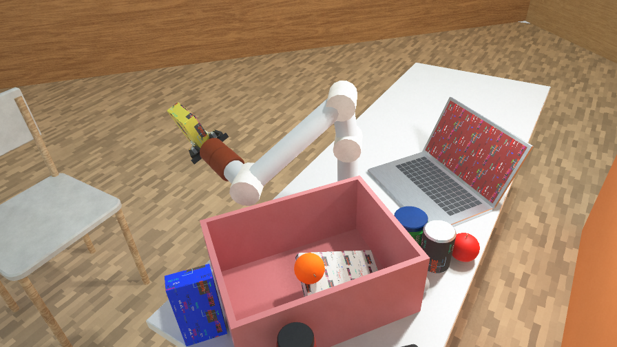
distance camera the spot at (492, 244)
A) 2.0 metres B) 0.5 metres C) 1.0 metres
A

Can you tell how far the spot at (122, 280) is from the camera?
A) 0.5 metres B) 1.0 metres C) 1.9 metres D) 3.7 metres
C

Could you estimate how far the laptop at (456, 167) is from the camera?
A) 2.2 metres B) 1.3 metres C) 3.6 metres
B

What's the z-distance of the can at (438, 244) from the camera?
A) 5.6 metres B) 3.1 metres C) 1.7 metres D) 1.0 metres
D

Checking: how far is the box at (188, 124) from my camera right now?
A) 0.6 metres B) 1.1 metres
B

